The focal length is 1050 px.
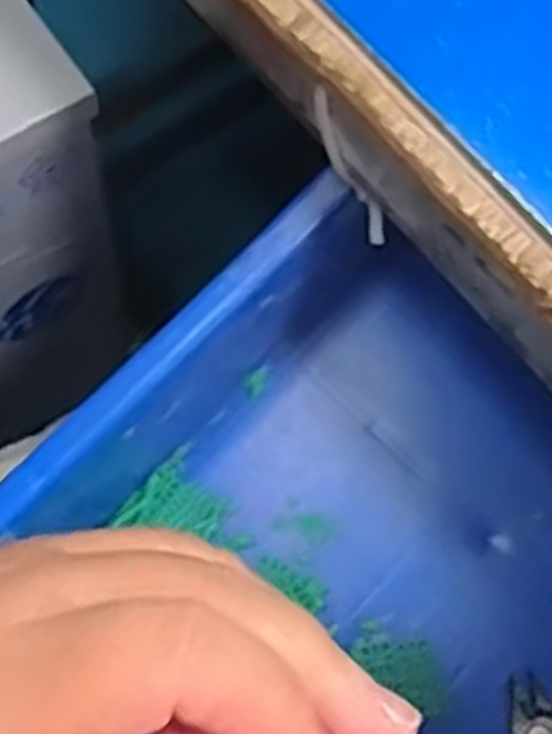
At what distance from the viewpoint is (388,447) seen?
0.404m

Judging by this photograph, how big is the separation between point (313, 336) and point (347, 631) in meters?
0.107

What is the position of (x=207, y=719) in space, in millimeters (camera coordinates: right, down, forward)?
(-12, 57, 184)

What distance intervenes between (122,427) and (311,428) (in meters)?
0.089

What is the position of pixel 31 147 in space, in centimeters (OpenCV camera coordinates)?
(-11.2, -10.0, 46.6)

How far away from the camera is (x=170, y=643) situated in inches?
7.13

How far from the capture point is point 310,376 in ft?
1.343

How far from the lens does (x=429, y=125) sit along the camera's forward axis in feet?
0.926

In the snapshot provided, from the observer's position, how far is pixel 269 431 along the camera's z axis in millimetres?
405

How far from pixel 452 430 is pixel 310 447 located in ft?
0.175

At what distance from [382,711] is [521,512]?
0.616ft

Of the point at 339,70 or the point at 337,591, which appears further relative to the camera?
the point at 337,591

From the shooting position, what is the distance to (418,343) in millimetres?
408

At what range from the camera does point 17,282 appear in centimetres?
57.4

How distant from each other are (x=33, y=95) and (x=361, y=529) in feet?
0.763

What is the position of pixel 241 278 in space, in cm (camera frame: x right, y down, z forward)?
(-1.1, -2.9, 34.0)

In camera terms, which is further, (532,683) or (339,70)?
(532,683)

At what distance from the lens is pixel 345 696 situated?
0.210 metres

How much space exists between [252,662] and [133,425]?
0.563 ft

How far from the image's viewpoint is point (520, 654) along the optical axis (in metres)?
0.374
